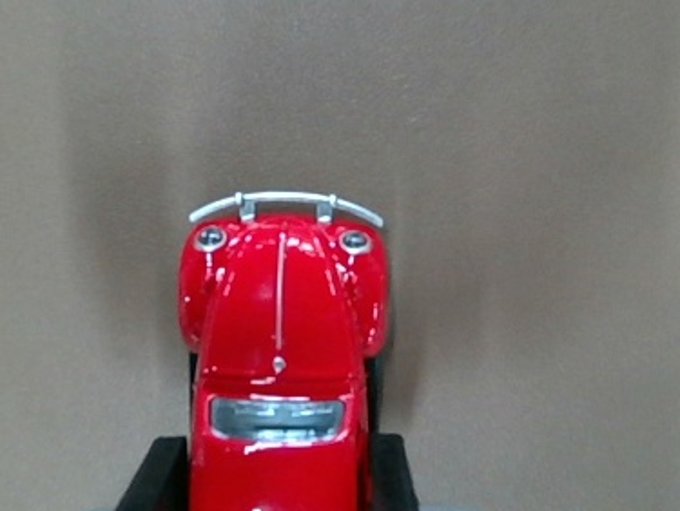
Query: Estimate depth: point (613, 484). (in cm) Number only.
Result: 17.5
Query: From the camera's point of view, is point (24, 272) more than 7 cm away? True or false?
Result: True.
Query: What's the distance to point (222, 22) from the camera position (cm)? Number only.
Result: 15.5
